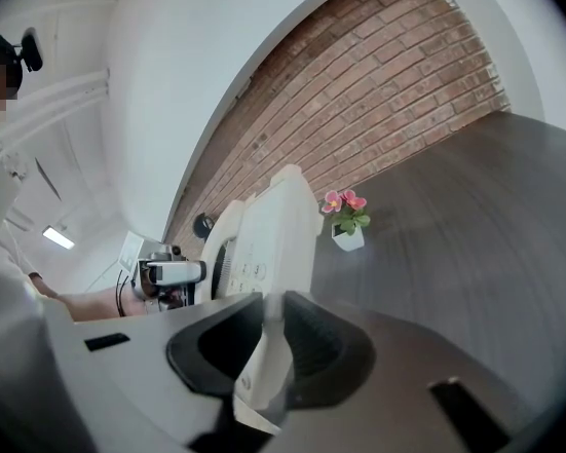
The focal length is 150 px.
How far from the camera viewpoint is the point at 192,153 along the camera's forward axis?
75.4cm

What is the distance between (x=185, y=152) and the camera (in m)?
0.769

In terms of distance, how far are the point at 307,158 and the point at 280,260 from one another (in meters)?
0.671

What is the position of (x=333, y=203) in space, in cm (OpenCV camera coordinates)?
(12.0, -5.3, 35.9)

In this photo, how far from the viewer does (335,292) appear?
0.339m

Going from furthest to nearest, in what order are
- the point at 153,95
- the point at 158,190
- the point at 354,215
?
the point at 158,190
the point at 153,95
the point at 354,215

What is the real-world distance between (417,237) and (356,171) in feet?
1.473

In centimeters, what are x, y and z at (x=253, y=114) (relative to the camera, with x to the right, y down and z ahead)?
(-13.8, -53.6, 63.2)

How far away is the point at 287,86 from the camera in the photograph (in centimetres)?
50.6

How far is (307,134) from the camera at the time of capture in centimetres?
61.3

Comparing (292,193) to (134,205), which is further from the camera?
(134,205)

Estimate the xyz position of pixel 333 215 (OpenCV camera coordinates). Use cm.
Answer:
(11.9, -2.6, 36.0)

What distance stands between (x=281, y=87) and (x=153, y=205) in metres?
1.835

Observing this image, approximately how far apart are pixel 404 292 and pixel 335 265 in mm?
191

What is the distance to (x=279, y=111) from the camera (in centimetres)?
58.6

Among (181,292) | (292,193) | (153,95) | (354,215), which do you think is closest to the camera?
(292,193)

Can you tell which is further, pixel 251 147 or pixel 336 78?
pixel 251 147

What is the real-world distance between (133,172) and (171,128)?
1146 mm

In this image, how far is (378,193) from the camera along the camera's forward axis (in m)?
0.493

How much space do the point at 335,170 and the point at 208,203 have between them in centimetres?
104.0

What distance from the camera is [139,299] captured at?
17.9 centimetres

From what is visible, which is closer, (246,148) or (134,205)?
(246,148)

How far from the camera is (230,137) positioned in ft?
2.466
